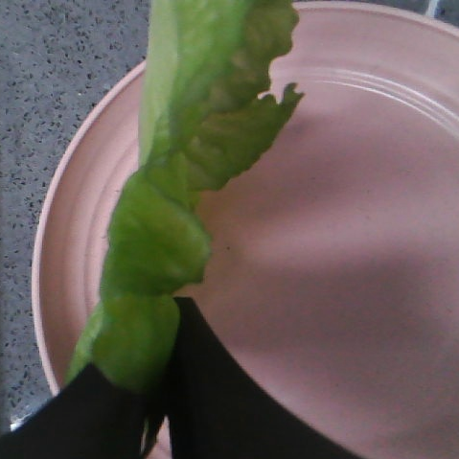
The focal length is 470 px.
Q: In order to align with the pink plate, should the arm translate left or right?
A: Right.
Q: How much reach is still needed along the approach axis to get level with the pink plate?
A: 5.2 cm.
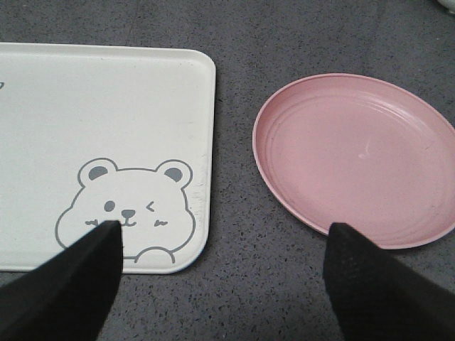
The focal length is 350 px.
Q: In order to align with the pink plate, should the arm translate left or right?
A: Right.
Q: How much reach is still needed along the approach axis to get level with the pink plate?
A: 22.8 cm.
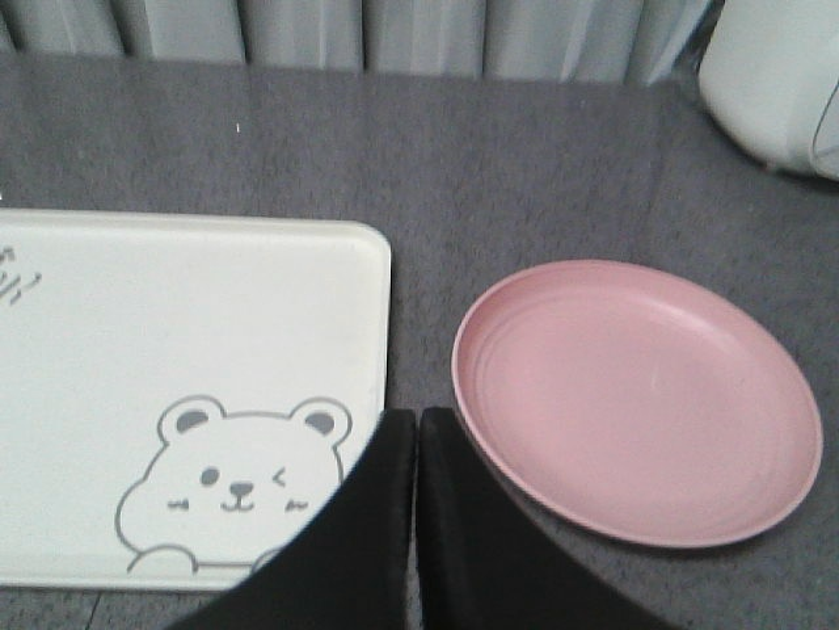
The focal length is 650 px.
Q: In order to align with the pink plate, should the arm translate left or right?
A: Right.
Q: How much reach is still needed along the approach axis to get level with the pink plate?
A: 22.8 cm.
